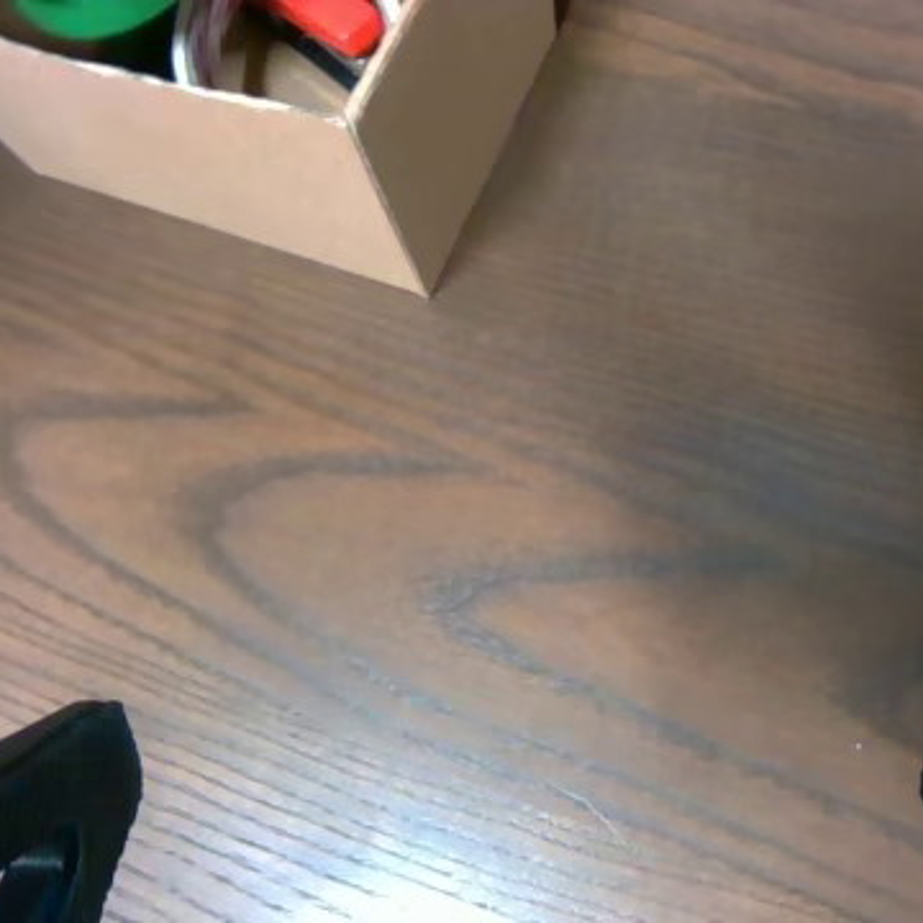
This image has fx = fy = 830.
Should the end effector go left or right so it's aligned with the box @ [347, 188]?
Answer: left
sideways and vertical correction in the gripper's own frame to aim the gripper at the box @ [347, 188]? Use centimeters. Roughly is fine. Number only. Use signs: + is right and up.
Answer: (-6, 4)
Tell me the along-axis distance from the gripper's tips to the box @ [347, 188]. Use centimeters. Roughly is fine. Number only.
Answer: 20
